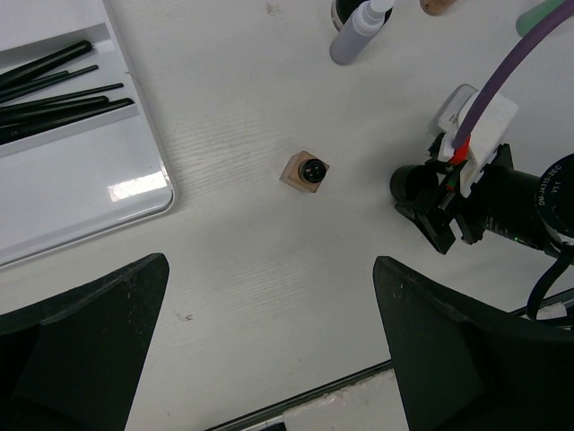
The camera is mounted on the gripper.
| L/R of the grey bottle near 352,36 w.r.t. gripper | right |
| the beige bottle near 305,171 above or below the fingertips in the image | above |
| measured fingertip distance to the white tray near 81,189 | 11.9 in |
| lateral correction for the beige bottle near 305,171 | right |
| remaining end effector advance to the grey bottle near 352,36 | 10.7 in |
